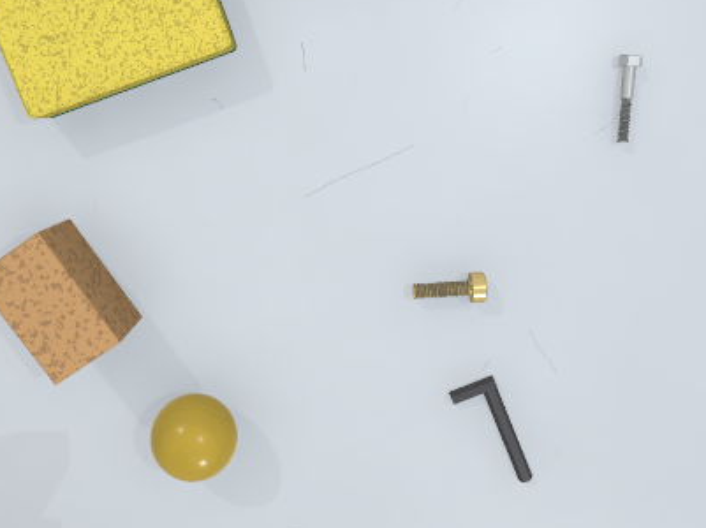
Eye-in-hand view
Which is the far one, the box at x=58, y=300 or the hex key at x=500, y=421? The hex key is the more distant one.
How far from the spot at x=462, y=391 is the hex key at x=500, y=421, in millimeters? Best guess: 26 millimeters.
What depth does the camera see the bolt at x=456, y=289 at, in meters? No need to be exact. 0.37 meters, roughly.
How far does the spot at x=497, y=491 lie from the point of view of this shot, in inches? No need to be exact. It's roughly 16 inches from the lens.
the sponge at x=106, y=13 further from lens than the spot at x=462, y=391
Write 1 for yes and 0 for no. 0
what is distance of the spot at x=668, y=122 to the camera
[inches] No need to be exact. Around 15 inches.
